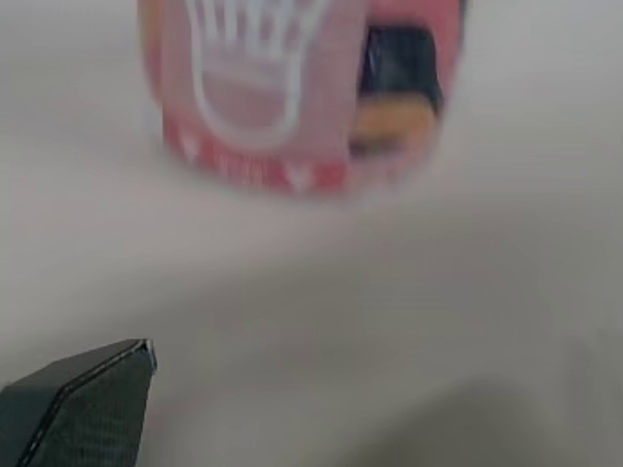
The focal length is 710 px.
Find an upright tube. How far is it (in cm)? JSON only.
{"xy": [304, 29], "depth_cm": 12.3}
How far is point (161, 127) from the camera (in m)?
0.15
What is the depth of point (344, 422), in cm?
10.7
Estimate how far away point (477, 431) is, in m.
0.11
